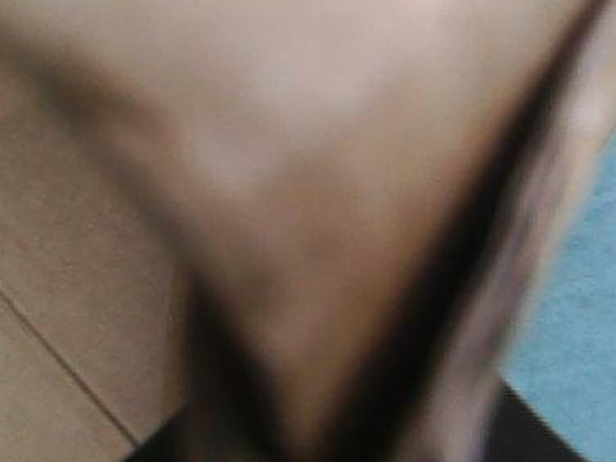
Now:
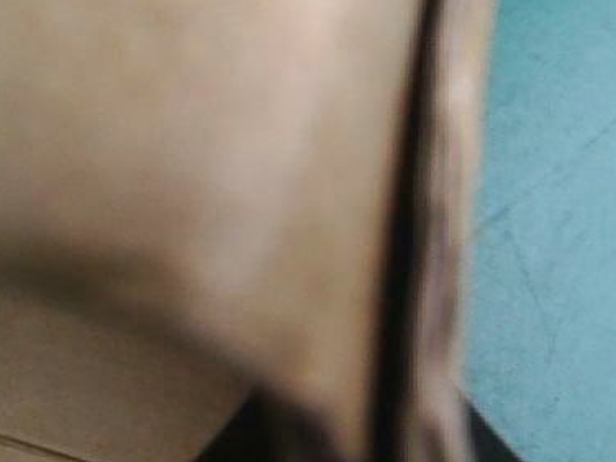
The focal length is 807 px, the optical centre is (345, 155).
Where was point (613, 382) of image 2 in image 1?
out of view
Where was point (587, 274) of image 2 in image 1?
out of view
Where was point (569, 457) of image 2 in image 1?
out of view
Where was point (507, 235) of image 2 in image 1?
out of view
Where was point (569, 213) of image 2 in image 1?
out of view
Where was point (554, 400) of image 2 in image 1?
out of view
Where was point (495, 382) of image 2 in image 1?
out of view
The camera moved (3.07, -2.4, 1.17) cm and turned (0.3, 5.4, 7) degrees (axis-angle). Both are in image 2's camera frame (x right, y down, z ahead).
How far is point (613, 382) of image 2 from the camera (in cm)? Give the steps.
Same point in image 1: out of view, so can't triangulate
Depth by eye ~ 21.3 cm
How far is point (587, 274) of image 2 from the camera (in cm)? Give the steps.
Same point in image 1: out of view, so can't triangulate
Depth by eye ~ 22.2 cm
